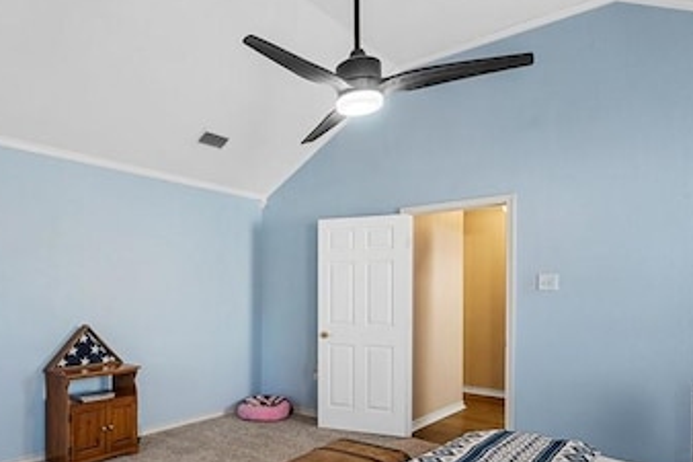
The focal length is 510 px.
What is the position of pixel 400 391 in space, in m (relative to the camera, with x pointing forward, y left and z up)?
(4.67, -0.43, -1.45)

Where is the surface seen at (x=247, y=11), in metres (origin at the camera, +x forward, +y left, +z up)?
(3.53, 0.71, 1.43)

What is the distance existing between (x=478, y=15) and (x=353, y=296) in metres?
2.43

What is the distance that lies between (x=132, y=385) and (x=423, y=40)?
11.9 ft

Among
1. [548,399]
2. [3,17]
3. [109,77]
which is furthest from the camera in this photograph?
[548,399]

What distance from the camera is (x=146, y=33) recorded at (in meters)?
3.31

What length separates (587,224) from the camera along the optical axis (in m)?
4.25

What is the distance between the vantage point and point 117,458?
3.52m

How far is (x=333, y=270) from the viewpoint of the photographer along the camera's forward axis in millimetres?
5059

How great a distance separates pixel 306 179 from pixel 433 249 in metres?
1.48

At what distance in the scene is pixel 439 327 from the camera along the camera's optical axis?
18.4 feet

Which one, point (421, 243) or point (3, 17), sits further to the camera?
point (421, 243)

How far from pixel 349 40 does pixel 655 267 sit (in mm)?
2656

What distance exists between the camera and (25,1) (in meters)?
2.70

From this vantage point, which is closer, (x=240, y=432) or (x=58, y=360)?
(x=58, y=360)

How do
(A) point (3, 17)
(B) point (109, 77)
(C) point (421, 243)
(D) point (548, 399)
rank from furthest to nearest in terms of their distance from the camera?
1. (C) point (421, 243)
2. (D) point (548, 399)
3. (B) point (109, 77)
4. (A) point (3, 17)

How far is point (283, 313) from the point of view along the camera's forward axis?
5.54m

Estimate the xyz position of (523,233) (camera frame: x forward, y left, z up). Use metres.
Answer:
(4.43, -1.29, -0.06)

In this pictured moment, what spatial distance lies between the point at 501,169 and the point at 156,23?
9.34 feet

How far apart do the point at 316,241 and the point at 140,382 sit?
2.29 meters

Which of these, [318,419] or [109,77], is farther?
[318,419]

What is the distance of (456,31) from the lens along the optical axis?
4461 millimetres

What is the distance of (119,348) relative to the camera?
4.09 metres
